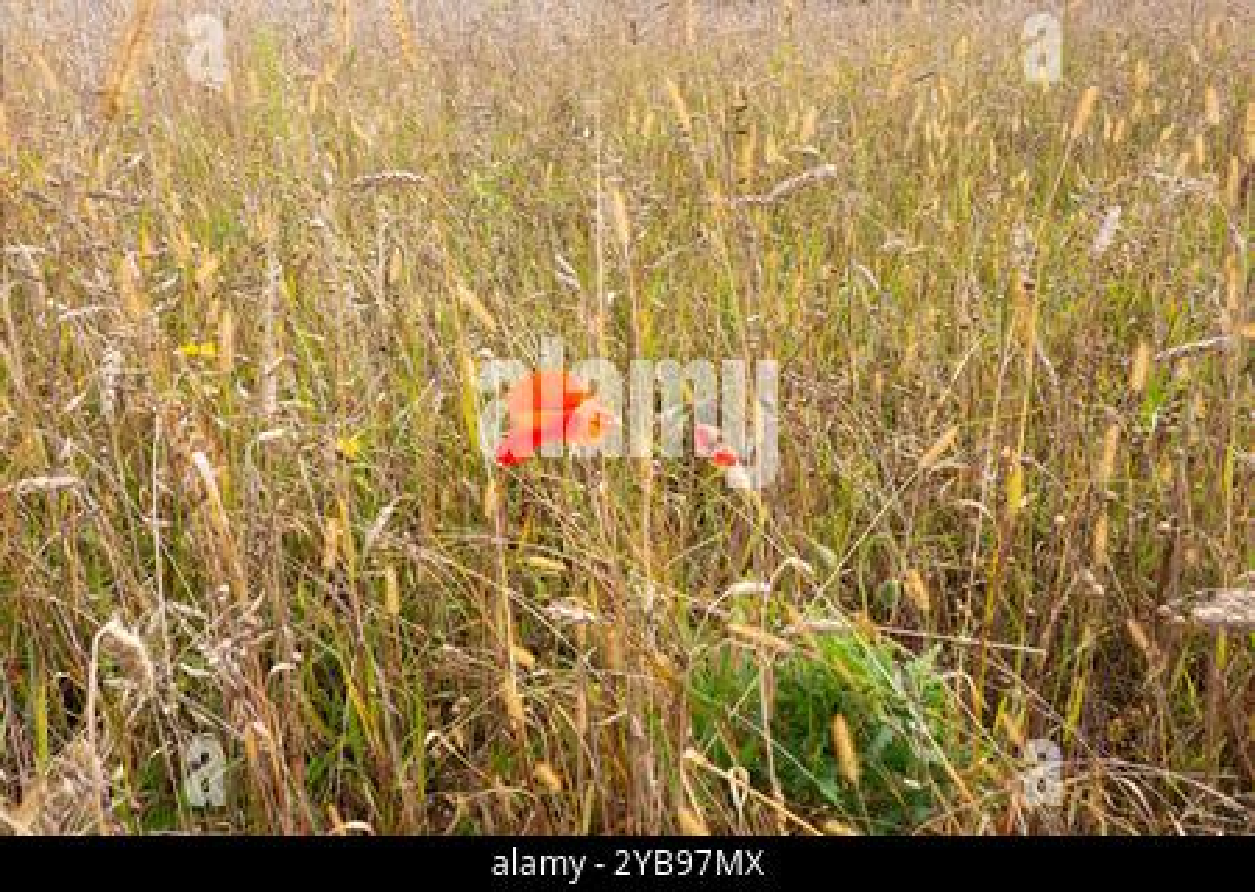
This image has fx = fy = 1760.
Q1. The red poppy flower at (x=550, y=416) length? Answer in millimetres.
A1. 76 mm

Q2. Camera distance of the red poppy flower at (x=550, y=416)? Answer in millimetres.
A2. 1215 mm

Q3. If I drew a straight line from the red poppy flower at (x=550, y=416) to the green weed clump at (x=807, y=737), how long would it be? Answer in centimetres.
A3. 29.3 cm

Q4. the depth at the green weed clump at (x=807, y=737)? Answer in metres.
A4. 1.253 m

